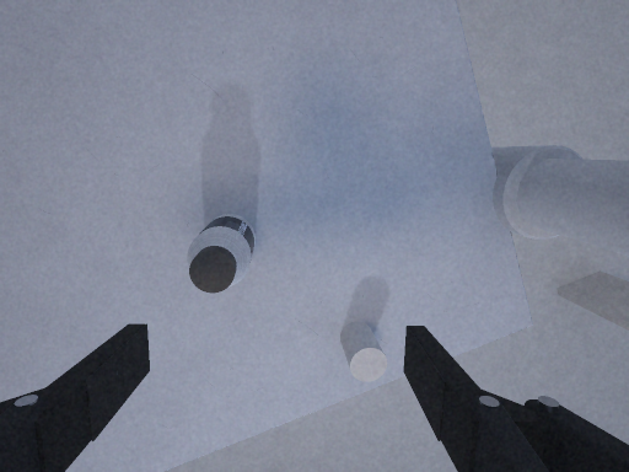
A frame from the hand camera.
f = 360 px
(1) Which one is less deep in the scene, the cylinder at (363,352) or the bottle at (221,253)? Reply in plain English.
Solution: Of the cylinder at (363,352) and the bottle at (221,253), the one in front from the camera's view is the bottle.
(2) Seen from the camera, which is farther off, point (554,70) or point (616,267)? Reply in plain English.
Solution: Of the two, point (554,70) and point (616,267), the farther is point (616,267).
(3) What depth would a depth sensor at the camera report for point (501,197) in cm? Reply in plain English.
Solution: Point (501,197) lies at roughly 34.6 cm from the camera.
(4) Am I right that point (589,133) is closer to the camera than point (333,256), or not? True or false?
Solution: False.
